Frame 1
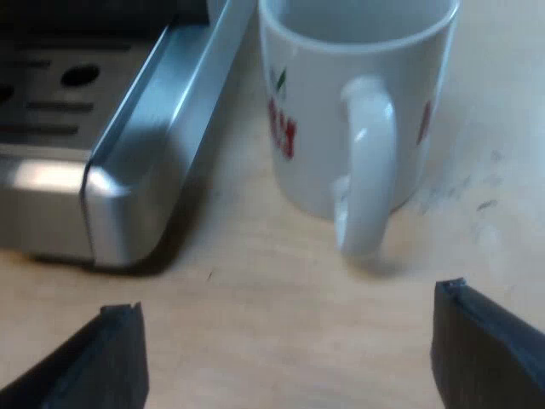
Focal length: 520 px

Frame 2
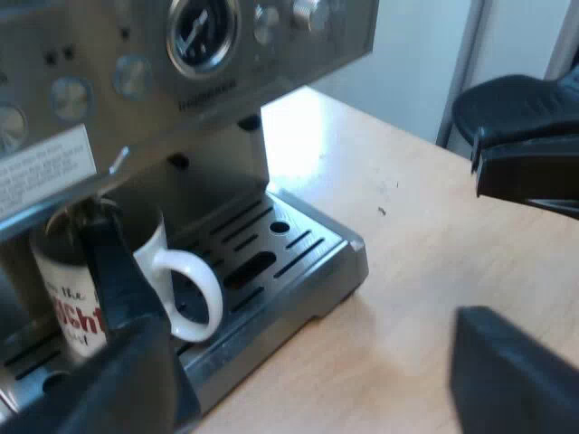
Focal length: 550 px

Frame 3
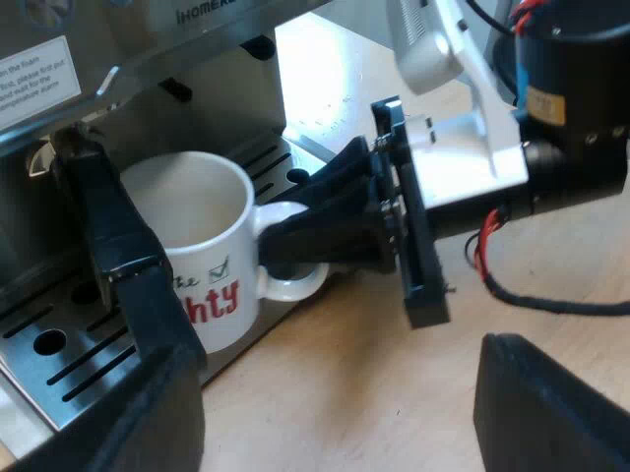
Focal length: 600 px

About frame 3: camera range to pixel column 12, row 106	212mm
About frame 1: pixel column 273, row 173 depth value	290mm
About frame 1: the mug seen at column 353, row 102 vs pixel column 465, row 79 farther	pixel column 465, row 79
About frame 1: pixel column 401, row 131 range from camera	222mm
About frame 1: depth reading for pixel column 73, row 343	90mm
